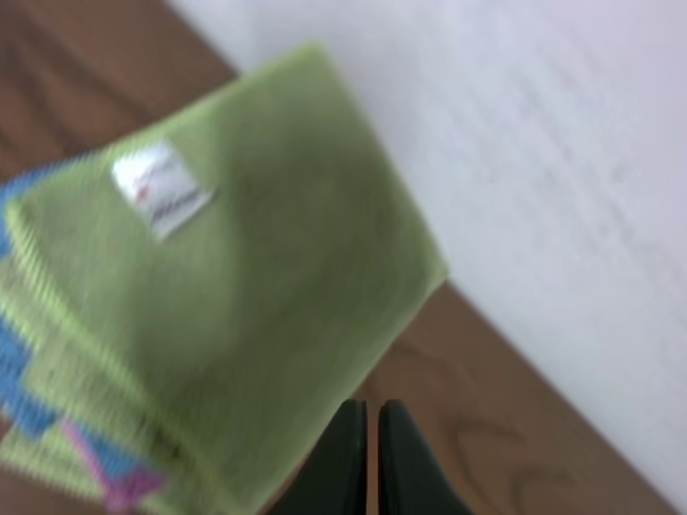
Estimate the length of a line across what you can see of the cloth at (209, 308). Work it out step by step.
True size ≈ 13.0 cm
Endpoints: (103, 375), (403, 187)
Apparent size = √((403 - 103)² + (375 - 187)²) = 354 px
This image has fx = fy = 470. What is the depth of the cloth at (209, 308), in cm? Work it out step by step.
Distance = focal length × true size / apparent size = 470 × 13.0 / 354 = 17.3 cm
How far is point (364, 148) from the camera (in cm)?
19.2
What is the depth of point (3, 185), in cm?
23.7
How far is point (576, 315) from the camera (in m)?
0.414
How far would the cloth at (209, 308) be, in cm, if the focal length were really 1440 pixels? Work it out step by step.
Distance = focal length × true size / apparent size = 1440 × 13.0 / 354 = 52.9 cm
